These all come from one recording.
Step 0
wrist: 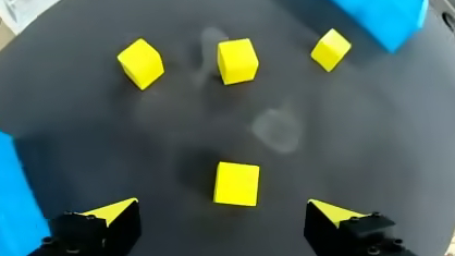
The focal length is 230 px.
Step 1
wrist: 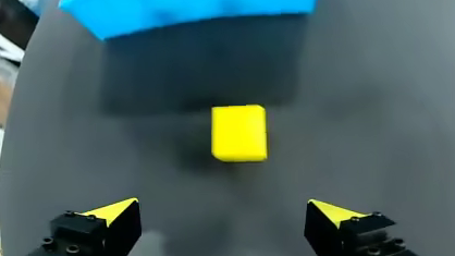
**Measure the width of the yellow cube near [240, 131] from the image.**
about 1.3 in

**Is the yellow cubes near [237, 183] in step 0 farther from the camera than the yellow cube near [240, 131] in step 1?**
yes

